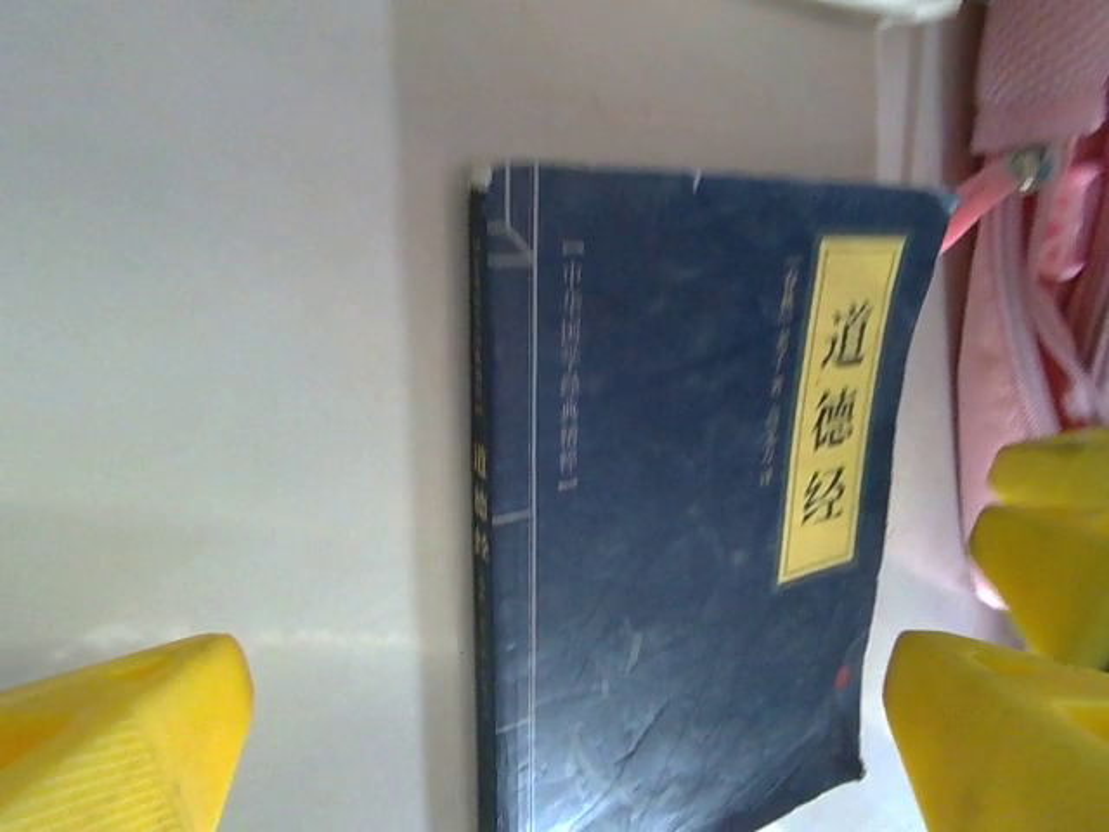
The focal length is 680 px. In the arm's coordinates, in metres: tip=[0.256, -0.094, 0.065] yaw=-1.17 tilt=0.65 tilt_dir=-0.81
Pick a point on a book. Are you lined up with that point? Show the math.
Book: pixel (690, 337)
Going straight down, the gripper lands at: (423, 542)
Gap right in the picture ≈ 0.059 m
Gap up in the picture ≈ 0.035 m
Picture right, in the arm's axes = (cos(yaw), sin(yaw)) = (cos(-1.17), sin(-1.17)) = (0.390, -0.921)
Picture up, in the arm's axes = (-sin(yaw), cos(yaw)) = (0.921, 0.390)
Move = gap right · picture right + gap up · picture up = 0.059 · (0.390, -0.921) + 0.035 · (0.921, 0.390) = (0.055, -0.041) m
Goal = tip + move = (0.256, -0.094) + (0.055, -0.041) = (0.311, -0.135) m
Distance to move = √(0.055² + (-0.041)²) = 0.069 m
Lined up (within 0.02 m)? 0.069 ≥ 0.02, so no
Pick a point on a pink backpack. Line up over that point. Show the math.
Pink backpack: pixel (1033, 356)
Going straight down, the gripper lands at: (423, 542)
Gap right in the picture ≈ 0.195 m
Gap up in the picture ≈ 0.019 m
Picture right, in the arm's axes = (cos(yaw), sin(yaw)) = (cos(-1.17), sin(-1.17)) = (0.390, -0.921)
Picture up, in the arm's axes = (-sin(yaw), cos(yaw)) = (0.921, 0.390)
Move = gap right · picture right + gap up · picture up = 0.195 · (0.390, -0.921) + 0.019 · (0.921, 0.390) = (0.094, -0.172) m
Goal = tip + move = (0.256, -0.094) + (0.094, -0.172) = (0.350, -0.266) m
Distance to move = √(0.094² + (-0.172)²) = 0.196 m
Lined up before the move (within 0.02 m)? 0.196 ≥ 0.02, so no
